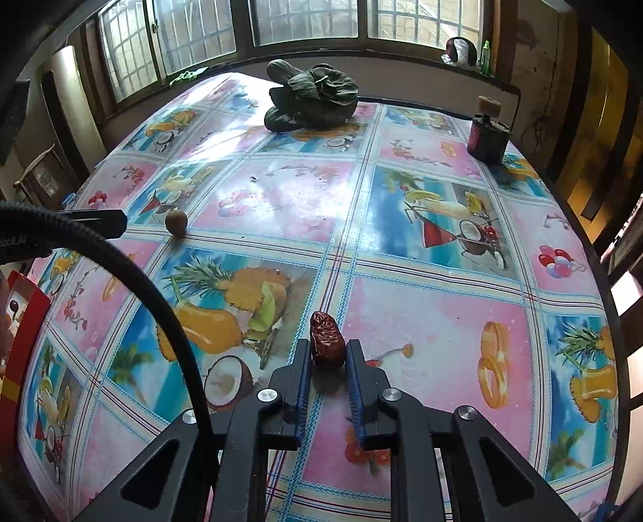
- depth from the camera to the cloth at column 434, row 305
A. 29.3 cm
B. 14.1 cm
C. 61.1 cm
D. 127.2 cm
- B
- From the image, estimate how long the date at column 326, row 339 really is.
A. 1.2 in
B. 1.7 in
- A
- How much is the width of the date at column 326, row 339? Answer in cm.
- 1.6 cm
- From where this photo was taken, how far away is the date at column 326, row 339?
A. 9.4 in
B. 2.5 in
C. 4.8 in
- C
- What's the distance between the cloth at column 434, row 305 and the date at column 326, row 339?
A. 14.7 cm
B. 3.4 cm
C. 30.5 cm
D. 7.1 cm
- D
